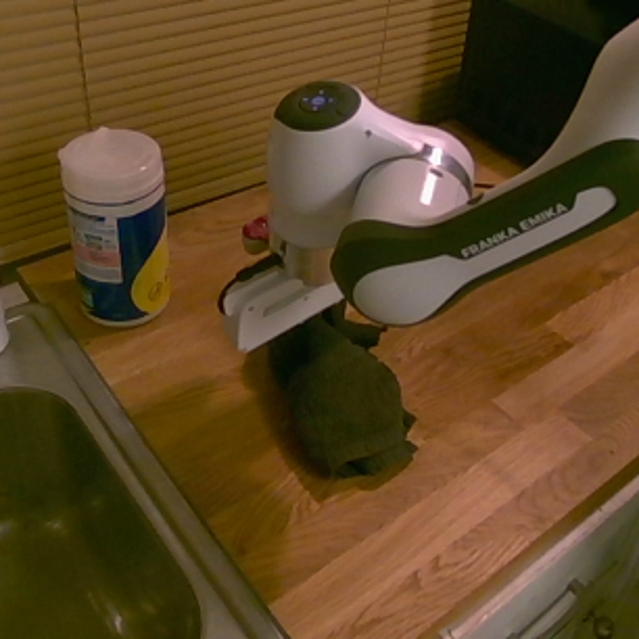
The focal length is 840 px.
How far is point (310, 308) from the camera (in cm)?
82.4
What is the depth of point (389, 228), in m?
0.622
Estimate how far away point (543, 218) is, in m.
0.576
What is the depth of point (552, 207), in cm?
57.0
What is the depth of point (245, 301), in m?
0.760
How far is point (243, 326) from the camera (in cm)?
77.5
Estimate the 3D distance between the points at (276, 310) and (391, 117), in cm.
22.4
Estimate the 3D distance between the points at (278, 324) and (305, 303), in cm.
3.3
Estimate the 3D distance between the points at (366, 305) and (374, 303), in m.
0.009
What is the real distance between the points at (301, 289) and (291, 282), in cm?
2.5
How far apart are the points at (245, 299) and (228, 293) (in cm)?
1.7
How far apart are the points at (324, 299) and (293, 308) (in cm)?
3.9
